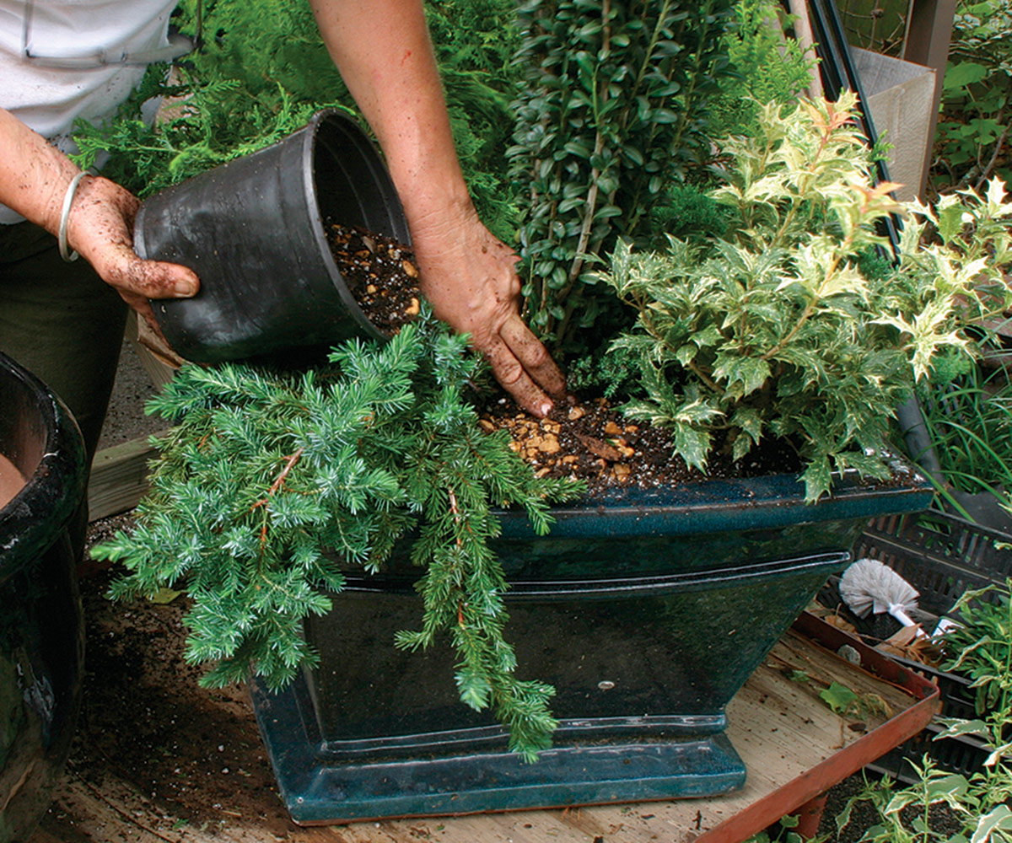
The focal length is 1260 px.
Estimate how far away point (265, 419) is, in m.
0.83
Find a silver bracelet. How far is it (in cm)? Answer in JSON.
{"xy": [67, 216], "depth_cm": 90.6}
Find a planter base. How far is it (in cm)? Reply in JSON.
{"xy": [482, 772], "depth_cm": 97.2}
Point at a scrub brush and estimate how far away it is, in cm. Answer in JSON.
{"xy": [877, 591], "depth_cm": 128.1}
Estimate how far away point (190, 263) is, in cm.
85.9
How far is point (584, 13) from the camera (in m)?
0.84
